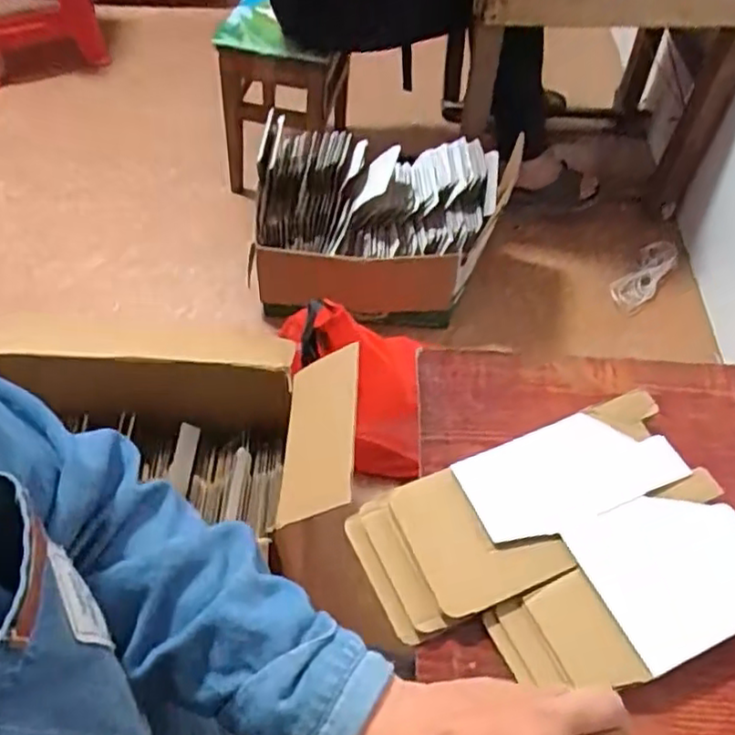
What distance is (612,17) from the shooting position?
1280 millimetres

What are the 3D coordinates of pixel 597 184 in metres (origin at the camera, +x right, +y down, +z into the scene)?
(0.527, -0.418, 1.527)

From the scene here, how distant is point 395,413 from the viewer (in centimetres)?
108.3

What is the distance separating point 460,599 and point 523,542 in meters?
0.069

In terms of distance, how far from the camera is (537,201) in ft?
4.889

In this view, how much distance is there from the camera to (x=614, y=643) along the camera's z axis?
1.580 feet

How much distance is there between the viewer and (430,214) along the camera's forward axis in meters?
1.284

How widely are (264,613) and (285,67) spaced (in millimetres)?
1239

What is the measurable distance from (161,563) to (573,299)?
51.83 inches

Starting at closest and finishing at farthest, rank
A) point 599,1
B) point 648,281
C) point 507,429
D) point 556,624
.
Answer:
point 556,624, point 507,429, point 599,1, point 648,281

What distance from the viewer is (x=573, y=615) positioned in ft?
1.623

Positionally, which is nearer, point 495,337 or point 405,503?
point 405,503

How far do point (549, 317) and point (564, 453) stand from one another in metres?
0.986

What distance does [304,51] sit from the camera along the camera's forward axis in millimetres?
1335

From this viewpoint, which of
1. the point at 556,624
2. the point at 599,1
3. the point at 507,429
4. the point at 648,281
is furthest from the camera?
the point at 648,281

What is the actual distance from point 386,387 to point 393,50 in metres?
0.800

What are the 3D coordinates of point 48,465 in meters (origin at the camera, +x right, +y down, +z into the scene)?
(-0.161, 0.050, 0.338)

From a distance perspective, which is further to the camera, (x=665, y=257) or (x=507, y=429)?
(x=665, y=257)

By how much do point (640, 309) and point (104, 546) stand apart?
4.365 ft

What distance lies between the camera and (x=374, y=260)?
121.9 cm

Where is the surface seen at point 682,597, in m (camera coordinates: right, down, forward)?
(0.233, 0.170, 0.494)

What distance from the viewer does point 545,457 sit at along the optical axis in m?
0.562

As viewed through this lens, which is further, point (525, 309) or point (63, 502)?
point (525, 309)
